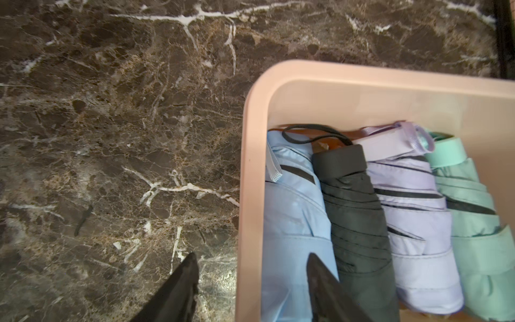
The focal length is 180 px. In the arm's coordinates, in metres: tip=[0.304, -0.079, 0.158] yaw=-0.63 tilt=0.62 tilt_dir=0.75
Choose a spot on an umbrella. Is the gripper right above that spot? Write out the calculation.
Umbrella: at (353, 205)
Spot straight below the gripper: (251, 262)
Error right in the image ≈ 0.093 m
Error up in the image ≈ 0.022 m
Image right, in the arm's axes = (cos(yaw), sin(yaw)) = (cos(-0.63), sin(-0.63)) = (0.808, -0.589)
Image up, in the arm's axes = (-sin(yaw), cos(yaw)) = (0.589, 0.808)
Move = error right · image right + error up · image up = 0.093 · (0.808, -0.589) + 0.022 · (0.589, 0.808) = (0.088, -0.037) m
Goal = tip + move = (0.304, -0.079) + (0.088, -0.037) = (0.392, -0.116) m
Distance to move = √(0.088² + (-0.037)²) = 0.095 m
Lined up (within 0.02 m)? 0.095 ≥ 0.02, so no
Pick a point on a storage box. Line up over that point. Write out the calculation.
Storage box: at (349, 97)
Spot straight below the gripper: (251, 262)
Error right in the image ≈ 0.072 m
Error up in the image ≈ 0.095 m
Image right, in the arm's axes = (cos(yaw), sin(yaw)) = (cos(-0.63), sin(-0.63)) = (0.808, -0.589)
Image up, in the arm's axes = (-sin(yaw), cos(yaw)) = (0.589, 0.808)
Move = error right · image right + error up · image up = 0.072 · (0.808, -0.589) + 0.095 · (0.589, 0.808) = (0.114, 0.034) m
Goal = tip + move = (0.304, -0.079) + (0.114, 0.034) = (0.418, -0.045) m
Distance to move = √(0.114² + 0.034²) = 0.119 m
Already lined up (within 0.02 m)? 0.119 ≥ 0.02, so no
